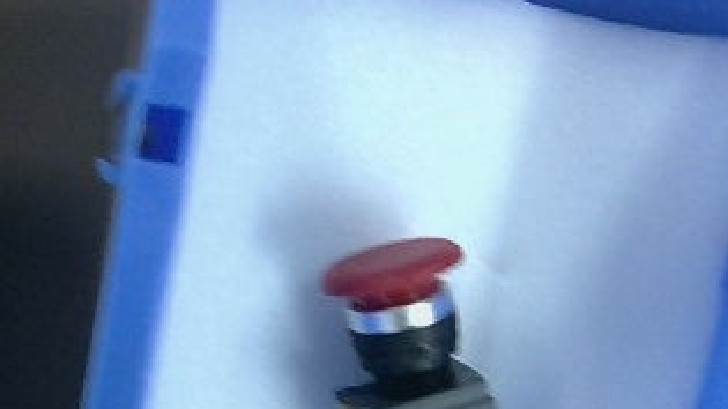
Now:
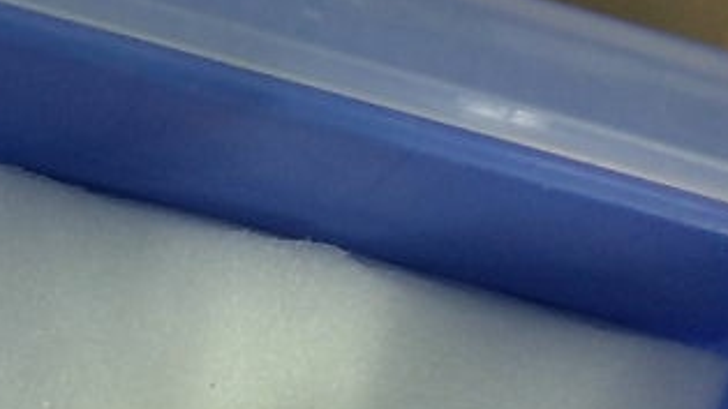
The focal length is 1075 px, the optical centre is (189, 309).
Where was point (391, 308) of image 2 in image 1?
[547, 31]
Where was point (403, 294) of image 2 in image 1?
[552, 20]
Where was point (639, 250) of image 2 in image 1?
out of view
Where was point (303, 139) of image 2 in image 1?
out of view
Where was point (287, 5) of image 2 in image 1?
out of view
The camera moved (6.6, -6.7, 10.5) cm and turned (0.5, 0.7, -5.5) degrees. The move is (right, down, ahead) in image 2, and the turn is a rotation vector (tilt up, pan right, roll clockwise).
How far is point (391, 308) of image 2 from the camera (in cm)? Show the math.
Match in image 1: (547, 31)
Lens distortion: small
Corrected for the turn = (547, 31) rotated by (-0.5, -0.7, 5.5) degrees = (556, 77)
Disparity in y = 77 − 308 = -231 px
Pixels from centre = 77 − 309 = -232 px
Depth = (focal length × move down − pixels from centre × move ahead) ÷ disparity = (1075 × (-6.7) − (-232) × 10.5) ÷ (-231) = (-7202.5 − (-2436)) ÷ (-231) = -4766.5 ÷ (-231) = 20.6 cm
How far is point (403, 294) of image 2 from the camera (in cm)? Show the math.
Match in image 1: (552, 20)
Lens distortion: small
Corrected for the turn = (552, 20) rotated by (-0.5, -0.7, 5.5) degrees = (562, 66)
Disparity in y = 66 − 294 = -228 px
Pixels from centre = 66 − 309 = -243 px
Depth = (focal length × move down − pixels from centre × move ahead) ÷ disparity = (1075 × (-6.7) − (-243) × 10.5) ÷ (-228) = (-7202.5 − (-2551.5)) ÷ (-228) = -4651 ÷ (-228) = 20.4 cm
